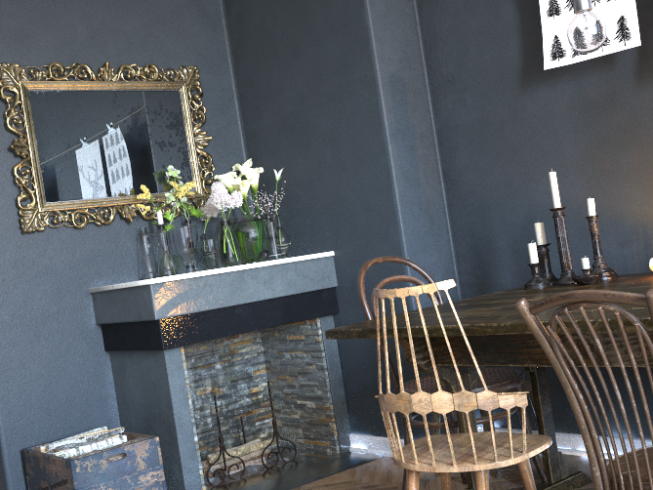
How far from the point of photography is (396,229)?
12.5 feet

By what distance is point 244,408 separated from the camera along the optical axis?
14.5 ft

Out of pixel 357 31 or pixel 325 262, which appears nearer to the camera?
pixel 357 31

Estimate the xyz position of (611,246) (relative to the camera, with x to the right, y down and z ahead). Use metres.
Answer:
(1.09, 0.01, 3.34)

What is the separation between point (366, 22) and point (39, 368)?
2.11m

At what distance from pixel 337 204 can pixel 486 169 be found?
0.74 m

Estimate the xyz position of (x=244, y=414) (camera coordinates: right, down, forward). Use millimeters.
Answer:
(-421, 870, 4423)

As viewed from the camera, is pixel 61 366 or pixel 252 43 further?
pixel 252 43

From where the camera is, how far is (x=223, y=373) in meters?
4.37

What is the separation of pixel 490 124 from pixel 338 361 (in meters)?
1.34

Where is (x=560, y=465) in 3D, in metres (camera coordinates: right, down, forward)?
(0.83, 0.78, 3.07)

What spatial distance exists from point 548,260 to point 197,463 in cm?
168

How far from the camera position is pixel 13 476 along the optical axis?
146 inches

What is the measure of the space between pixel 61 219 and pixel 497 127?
1991 mm

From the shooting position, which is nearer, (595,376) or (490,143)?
(595,376)

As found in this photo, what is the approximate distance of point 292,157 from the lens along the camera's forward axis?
4334mm

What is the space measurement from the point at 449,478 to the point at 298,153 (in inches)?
84.9

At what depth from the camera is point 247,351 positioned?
447 cm

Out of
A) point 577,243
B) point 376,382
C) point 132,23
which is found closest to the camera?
point 577,243

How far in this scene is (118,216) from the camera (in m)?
4.15

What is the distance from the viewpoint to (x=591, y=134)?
11.0ft

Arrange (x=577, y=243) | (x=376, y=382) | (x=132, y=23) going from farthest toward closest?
1. (x=132, y=23)
2. (x=376, y=382)
3. (x=577, y=243)

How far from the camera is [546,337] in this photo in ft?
5.94
